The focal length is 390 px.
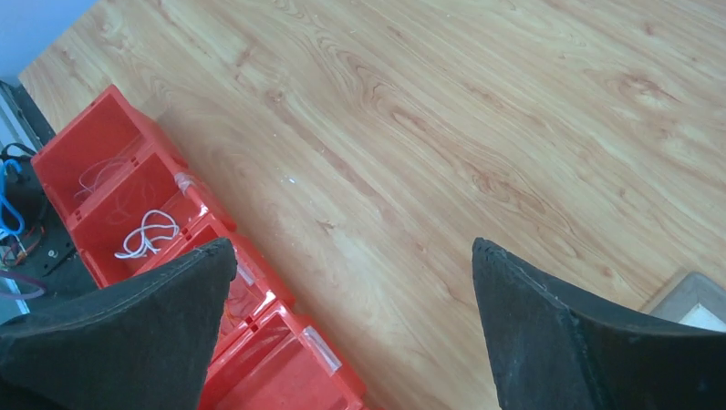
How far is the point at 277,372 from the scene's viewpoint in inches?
16.63

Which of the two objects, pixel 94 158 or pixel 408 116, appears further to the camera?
pixel 94 158

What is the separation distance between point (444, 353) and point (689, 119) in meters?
0.347

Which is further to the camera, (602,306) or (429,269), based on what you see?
(429,269)

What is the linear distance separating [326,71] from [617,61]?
1.124 ft

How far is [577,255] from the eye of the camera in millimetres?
386

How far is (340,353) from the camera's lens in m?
0.410

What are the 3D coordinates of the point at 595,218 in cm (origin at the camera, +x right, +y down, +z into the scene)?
(23.4, 1.3, 39.2)

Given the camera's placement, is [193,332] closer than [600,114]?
Yes

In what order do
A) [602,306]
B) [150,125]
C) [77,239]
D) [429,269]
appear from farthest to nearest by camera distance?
[150,125], [77,239], [429,269], [602,306]

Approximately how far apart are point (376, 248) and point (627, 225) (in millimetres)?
255

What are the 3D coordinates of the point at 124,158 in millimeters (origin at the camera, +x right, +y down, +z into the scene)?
(-332, -65, 541)

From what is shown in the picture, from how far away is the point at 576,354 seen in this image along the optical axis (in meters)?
0.073

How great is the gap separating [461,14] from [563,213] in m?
0.278

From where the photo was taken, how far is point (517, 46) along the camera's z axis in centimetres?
46.1

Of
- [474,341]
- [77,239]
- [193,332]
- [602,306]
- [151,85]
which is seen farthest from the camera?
[151,85]

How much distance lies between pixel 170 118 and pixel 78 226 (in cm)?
19.1

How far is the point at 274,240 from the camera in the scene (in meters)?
0.466

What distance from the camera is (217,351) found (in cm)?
36.2

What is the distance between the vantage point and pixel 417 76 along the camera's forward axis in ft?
1.578

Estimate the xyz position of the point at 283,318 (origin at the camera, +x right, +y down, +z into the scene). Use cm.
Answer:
(-7.2, 10.3, 35.7)

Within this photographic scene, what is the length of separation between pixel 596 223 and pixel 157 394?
0.410 m

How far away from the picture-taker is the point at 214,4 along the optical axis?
1.954ft
